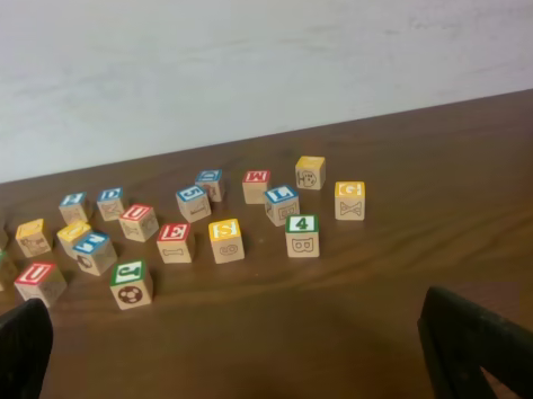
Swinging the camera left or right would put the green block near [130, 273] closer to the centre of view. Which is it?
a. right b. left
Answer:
b
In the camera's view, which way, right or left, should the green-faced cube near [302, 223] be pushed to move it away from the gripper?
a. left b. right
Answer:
b
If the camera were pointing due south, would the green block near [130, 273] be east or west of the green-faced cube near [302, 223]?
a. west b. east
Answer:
b
